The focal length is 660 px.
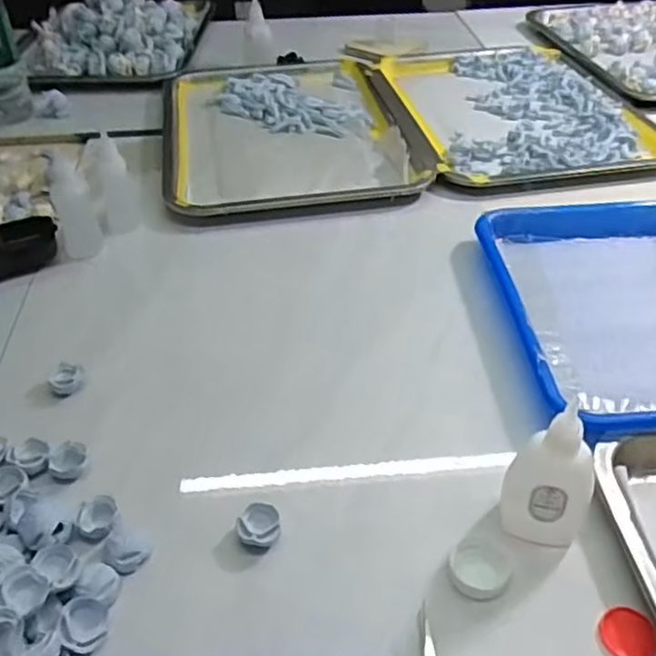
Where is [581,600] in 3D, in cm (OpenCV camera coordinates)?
(12.7, 13.7, 33.4)

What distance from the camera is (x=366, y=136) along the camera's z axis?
73.8cm

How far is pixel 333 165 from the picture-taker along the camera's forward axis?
2.265ft

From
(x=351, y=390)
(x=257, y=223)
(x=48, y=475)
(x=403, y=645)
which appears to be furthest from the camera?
(x=257, y=223)

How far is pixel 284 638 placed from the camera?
1.068ft

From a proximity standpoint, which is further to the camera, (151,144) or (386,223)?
(151,144)

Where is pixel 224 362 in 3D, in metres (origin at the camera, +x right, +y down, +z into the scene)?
(-0.072, 0.024, 0.461)

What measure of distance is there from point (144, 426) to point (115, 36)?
66.5 centimetres

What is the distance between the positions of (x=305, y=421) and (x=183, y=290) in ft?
0.542

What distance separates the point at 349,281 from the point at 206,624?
29.1cm

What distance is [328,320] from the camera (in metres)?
0.499

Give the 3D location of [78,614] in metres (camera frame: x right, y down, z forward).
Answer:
(-0.120, 0.138, 0.319)

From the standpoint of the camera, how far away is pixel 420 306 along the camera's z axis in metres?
0.518

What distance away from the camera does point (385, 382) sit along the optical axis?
456 millimetres

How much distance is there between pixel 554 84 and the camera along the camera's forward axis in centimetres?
80.9

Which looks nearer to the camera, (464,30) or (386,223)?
(386,223)

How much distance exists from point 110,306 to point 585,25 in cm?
80.7

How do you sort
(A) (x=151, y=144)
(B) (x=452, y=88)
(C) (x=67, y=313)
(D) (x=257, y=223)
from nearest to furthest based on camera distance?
(C) (x=67, y=313) → (D) (x=257, y=223) → (A) (x=151, y=144) → (B) (x=452, y=88)

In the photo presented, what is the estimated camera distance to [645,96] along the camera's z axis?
78.6cm

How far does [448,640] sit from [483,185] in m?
0.444

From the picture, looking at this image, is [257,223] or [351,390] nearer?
[351,390]

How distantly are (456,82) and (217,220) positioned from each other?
41.5cm

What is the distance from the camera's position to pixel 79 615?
1.046 ft
